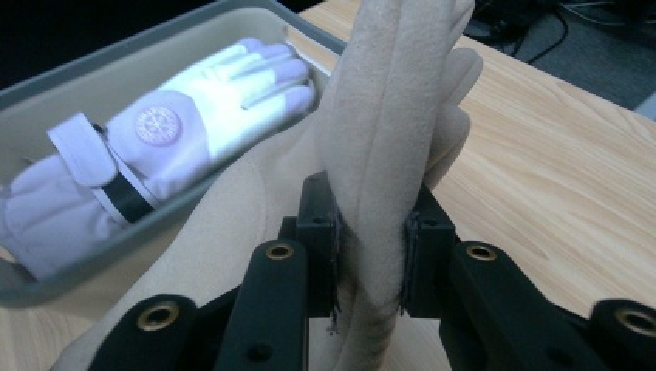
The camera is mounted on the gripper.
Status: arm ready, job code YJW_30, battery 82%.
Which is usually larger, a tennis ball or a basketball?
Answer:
A basketball is usually larger than a tennis ball.
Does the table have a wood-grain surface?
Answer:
Yes, the table has a wood-grain surface.
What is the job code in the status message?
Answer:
The job code is YJW_30.
What's the depth of the bin at (93, 70) in this frame? Round it. Write numbers in words.
Answer:
Eleven inches
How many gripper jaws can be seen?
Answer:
Two gripper jaws can be seen.
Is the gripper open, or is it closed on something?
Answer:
The gripper is closed on a beige glove.
